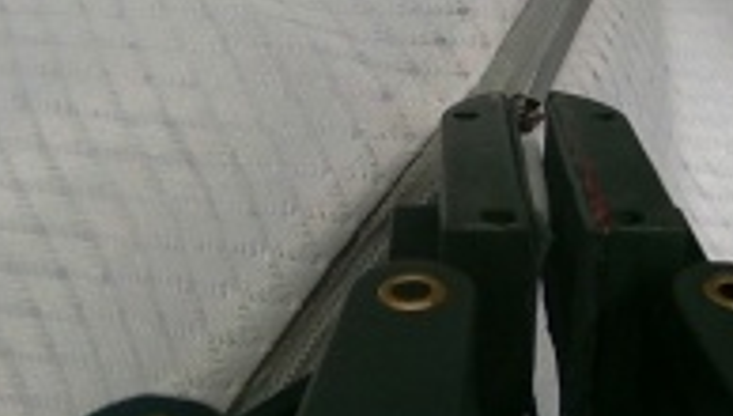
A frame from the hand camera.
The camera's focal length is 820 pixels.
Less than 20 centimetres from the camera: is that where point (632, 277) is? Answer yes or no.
Yes.

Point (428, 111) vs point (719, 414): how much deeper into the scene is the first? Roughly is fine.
10 centimetres.

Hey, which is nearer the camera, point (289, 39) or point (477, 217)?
Point (477, 217).

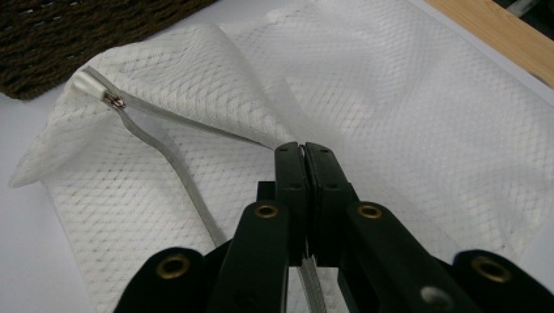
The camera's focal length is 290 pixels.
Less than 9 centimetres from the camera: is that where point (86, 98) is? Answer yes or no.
No.

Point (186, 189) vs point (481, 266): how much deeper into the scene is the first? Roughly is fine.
15 centimetres.

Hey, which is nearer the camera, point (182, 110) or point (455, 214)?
Point (182, 110).

